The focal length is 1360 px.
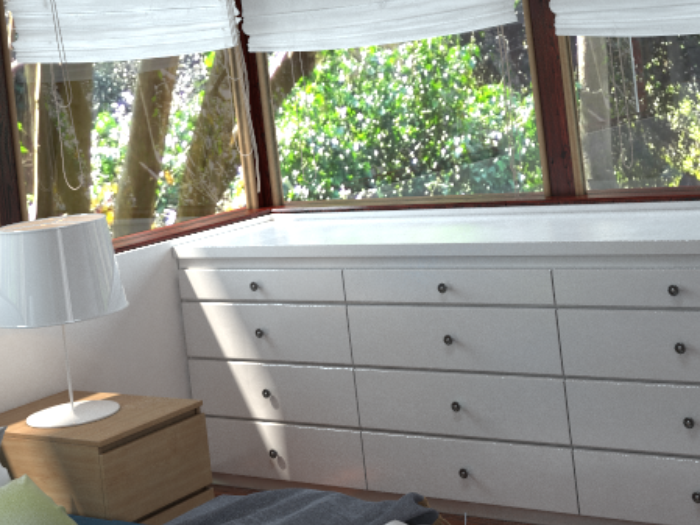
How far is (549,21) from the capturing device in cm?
474

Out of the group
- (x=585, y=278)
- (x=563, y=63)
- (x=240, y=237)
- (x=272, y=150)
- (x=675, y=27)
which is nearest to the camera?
(x=585, y=278)

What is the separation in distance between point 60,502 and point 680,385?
1799 millimetres

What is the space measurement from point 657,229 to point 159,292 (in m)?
1.84

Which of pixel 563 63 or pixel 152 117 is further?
pixel 152 117

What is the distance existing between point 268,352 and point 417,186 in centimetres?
89

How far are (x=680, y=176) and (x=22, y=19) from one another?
229 centimetres

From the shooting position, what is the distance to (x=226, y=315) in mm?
4922

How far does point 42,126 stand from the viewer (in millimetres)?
4698

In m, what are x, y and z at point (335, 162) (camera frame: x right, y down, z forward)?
(-0.06, -0.40, 5.41)

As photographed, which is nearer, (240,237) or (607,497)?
(607,497)

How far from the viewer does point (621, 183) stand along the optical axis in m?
4.71

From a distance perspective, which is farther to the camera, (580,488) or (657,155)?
(657,155)

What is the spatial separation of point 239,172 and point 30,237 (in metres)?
1.64

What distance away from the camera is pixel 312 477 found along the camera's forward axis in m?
4.82

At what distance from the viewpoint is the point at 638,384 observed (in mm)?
4034

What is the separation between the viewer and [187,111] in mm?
5285

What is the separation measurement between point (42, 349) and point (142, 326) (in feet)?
1.51

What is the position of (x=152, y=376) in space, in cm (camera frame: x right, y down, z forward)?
(-70, 39, 495)

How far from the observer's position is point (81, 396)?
4465 millimetres

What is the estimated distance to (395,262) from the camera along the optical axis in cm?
447

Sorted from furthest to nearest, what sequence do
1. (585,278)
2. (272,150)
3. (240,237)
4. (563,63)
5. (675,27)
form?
1. (272,150)
2. (240,237)
3. (563,63)
4. (675,27)
5. (585,278)

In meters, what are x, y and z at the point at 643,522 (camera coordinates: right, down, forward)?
(0.86, 0.75, 4.15)
